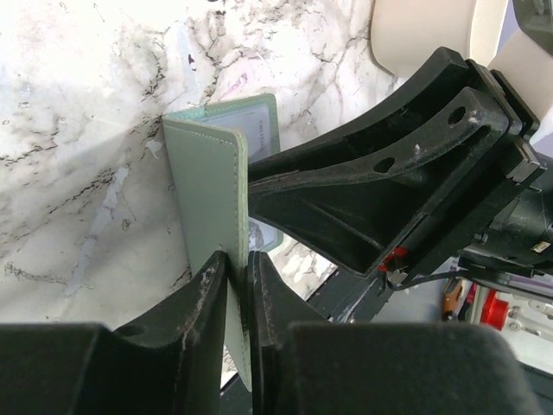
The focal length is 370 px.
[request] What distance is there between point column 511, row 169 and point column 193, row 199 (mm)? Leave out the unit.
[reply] 124
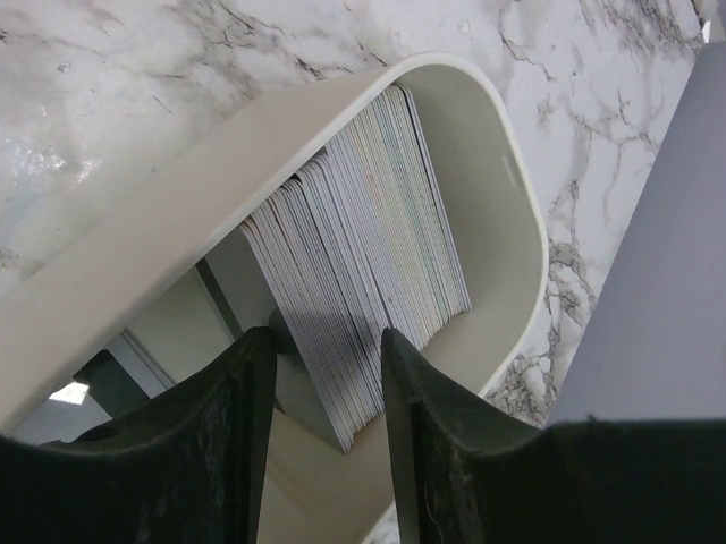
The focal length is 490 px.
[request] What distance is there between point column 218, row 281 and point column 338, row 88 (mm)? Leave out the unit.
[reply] 72
